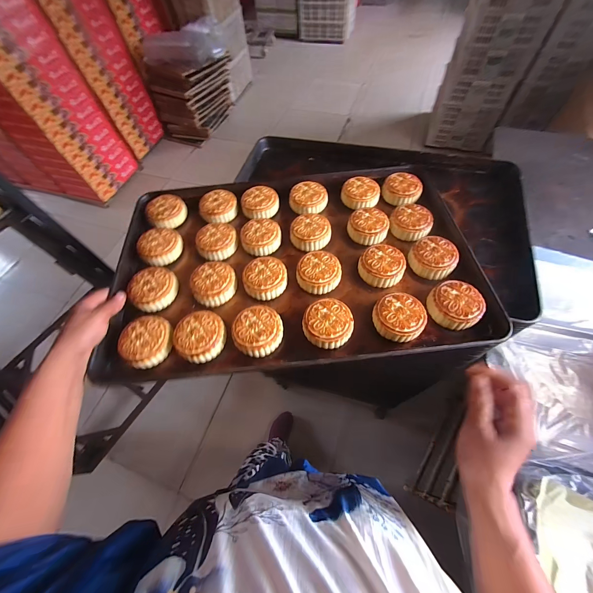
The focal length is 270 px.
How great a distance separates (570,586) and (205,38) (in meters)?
3.138

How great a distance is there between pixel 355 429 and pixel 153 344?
1.139 meters

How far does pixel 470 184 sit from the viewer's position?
59.2 cm

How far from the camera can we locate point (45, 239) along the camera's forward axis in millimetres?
643

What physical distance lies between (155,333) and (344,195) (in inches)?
16.84

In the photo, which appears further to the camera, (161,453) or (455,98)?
(455,98)

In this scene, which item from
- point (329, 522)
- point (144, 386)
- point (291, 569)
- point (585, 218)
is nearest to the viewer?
point (291, 569)

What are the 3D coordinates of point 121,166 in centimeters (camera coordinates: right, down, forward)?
(-143.5, -106.9, 220.4)

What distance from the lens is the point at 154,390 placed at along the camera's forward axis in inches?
50.87

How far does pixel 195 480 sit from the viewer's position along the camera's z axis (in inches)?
48.63

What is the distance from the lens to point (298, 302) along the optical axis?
0.451 m

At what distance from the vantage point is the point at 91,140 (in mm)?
1939

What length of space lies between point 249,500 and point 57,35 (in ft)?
8.983

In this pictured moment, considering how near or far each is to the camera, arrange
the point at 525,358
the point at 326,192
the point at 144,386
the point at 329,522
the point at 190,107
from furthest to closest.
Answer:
1. the point at 190,107
2. the point at 144,386
3. the point at 525,358
4. the point at 326,192
5. the point at 329,522

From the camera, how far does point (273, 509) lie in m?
0.284

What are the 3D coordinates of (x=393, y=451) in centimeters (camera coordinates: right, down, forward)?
(42.0, 67.5, 116.7)

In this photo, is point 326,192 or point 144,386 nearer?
point 326,192

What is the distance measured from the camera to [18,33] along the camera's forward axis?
1.481m

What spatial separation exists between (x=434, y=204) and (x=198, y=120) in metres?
2.540

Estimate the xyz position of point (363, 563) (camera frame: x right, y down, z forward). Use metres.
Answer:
(0.059, 0.232, 0.234)

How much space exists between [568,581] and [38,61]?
2.971 meters

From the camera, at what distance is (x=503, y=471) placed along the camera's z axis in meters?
0.279

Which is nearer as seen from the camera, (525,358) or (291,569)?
(291,569)
